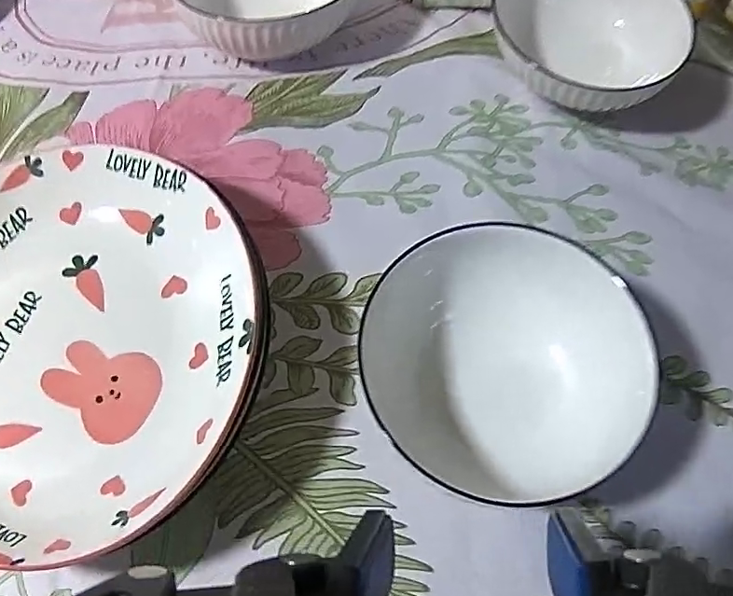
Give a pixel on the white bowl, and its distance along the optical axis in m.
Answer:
[510, 364], 0.314 m

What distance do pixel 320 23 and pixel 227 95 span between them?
7.1 centimetres

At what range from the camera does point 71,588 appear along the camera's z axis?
26.7cm

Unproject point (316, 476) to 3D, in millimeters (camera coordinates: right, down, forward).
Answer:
(-23, 76, 295)

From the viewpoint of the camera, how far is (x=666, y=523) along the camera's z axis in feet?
0.932

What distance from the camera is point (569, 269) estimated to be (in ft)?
0.992

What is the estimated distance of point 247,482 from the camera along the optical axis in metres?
0.292

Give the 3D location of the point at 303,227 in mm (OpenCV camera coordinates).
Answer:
(-33, -37, 356)

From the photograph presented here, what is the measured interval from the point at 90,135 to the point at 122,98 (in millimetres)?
32

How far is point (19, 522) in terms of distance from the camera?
248 mm

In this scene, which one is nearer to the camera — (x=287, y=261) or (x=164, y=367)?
(x=164, y=367)

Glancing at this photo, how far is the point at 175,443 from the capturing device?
0.876 feet

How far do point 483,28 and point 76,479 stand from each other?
36.1 centimetres

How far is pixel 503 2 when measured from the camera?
378 millimetres

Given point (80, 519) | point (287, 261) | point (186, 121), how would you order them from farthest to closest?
point (186, 121) → point (287, 261) → point (80, 519)

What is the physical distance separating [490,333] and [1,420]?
0.227 metres

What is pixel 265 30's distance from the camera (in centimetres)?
35.7

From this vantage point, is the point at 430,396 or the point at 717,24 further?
the point at 717,24
